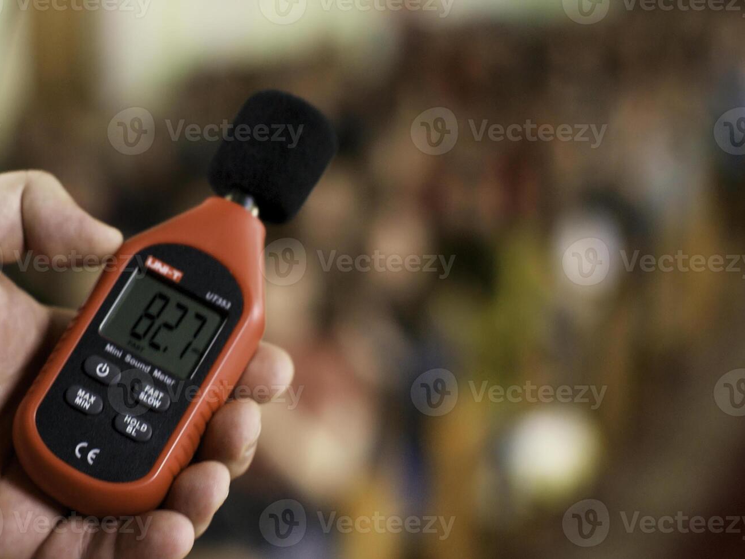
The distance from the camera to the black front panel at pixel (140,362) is 36.1 cm.
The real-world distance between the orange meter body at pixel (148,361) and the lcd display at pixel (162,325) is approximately 1.4 cm.
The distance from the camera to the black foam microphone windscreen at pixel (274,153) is 37.0 cm.
